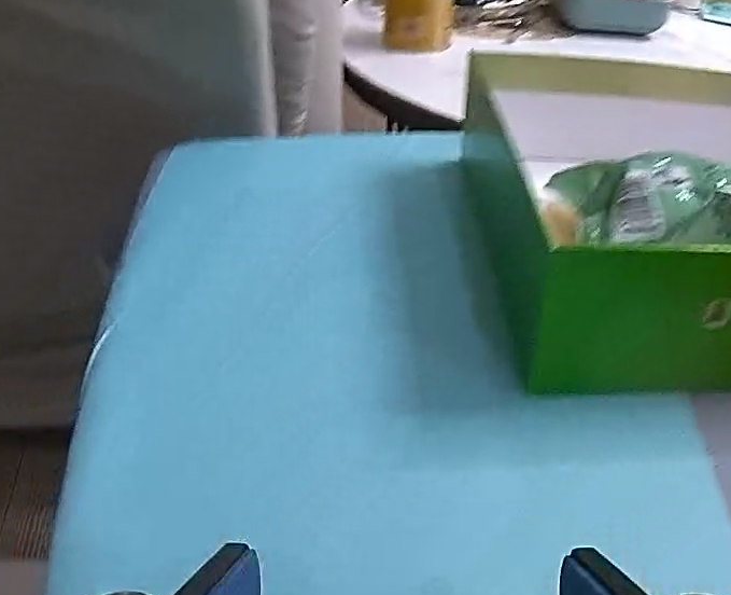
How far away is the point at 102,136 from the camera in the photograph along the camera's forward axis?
512mm

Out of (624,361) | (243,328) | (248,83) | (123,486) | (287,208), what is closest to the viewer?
(123,486)

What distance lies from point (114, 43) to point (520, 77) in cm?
23.3

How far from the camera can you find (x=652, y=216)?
0.967 feet

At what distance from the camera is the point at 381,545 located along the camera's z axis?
0.252 meters

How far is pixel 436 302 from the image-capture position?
1.179ft

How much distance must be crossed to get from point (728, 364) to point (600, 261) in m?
0.082

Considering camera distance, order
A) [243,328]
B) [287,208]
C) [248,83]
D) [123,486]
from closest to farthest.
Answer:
[123,486] → [243,328] → [287,208] → [248,83]

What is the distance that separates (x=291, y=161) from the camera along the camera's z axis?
0.469 meters

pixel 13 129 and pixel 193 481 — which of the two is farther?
pixel 13 129

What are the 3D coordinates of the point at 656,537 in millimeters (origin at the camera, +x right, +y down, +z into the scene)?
(99, 80, 253)

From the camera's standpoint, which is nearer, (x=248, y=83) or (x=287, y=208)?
(x=287, y=208)

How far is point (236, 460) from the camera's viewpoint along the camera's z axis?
0.282 metres

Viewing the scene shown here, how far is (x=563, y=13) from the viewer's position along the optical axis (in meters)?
1.010

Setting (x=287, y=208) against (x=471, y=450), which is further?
(x=287, y=208)

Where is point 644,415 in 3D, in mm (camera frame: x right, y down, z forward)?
(110, 45, 302)

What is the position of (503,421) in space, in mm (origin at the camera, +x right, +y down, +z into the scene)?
(52, 47, 299)

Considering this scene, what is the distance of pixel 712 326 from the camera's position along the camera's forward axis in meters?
0.291

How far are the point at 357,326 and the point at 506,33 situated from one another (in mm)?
749

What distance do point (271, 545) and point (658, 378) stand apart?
0.542 feet

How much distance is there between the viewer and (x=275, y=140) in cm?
49.0

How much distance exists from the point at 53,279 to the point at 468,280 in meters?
0.449

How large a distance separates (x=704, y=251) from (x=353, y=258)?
0.562ft
